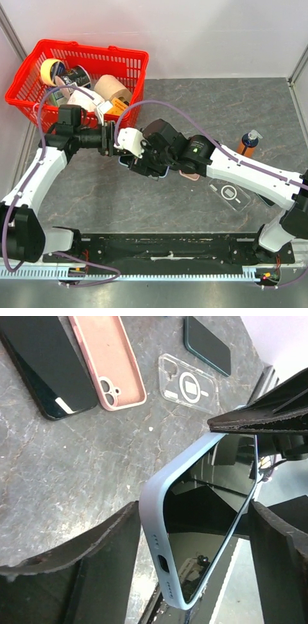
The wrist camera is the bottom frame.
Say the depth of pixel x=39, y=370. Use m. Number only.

0.320

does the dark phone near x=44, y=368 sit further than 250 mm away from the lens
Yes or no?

Yes.

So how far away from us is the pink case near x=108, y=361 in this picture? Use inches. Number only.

15.2

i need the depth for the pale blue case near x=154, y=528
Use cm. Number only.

11.7

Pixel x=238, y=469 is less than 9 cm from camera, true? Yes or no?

No.

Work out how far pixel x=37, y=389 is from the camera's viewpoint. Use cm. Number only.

31.5

